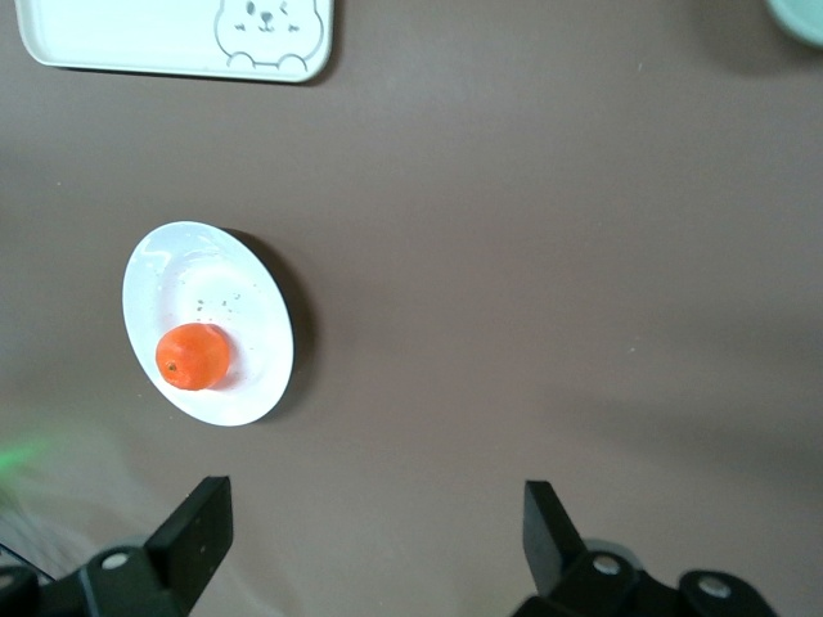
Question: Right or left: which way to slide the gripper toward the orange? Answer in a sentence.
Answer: From the hand's current position, the orange is to the left.

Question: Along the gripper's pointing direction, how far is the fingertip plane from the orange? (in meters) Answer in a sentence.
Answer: The remaining forward travel before the fingers are even with the orange is 0.342 metres.

